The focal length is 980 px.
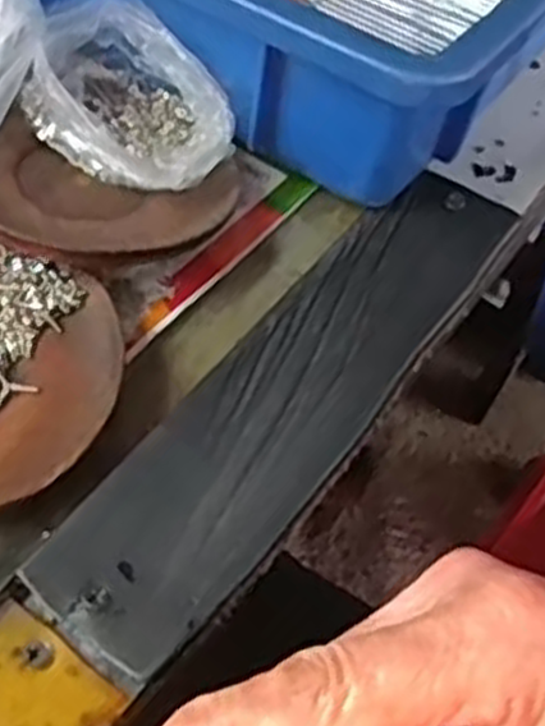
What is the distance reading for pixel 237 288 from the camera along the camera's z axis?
0.361m

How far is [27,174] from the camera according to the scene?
1.175 feet

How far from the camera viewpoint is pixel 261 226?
379 mm

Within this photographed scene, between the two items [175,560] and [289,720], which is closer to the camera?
[289,720]

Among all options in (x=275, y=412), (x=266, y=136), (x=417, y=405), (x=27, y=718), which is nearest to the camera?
(x=27, y=718)

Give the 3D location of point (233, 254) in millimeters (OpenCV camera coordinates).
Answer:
(-15, -41, 368)

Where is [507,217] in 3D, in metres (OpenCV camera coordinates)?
(0.089, -0.056, 0.387)

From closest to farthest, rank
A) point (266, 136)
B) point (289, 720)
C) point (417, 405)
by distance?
point (289, 720)
point (266, 136)
point (417, 405)

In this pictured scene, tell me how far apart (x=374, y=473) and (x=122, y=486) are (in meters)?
0.791

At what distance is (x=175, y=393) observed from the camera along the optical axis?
1.079 feet

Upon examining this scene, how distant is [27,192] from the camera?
35.0cm

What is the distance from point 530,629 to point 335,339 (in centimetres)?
15.4

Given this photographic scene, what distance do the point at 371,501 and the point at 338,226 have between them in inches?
27.67

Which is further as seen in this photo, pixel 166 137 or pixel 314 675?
pixel 166 137

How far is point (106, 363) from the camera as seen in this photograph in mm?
315

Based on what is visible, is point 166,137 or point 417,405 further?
point 417,405

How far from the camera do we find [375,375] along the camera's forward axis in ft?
1.108

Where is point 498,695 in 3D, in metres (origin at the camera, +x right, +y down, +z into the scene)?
(0.042, 0.063, 0.199)

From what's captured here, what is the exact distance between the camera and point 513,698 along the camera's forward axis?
200 mm

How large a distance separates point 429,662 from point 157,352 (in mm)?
166

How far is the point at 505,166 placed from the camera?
42.0 cm

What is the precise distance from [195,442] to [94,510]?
0.126 ft

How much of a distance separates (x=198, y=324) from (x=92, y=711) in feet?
0.445
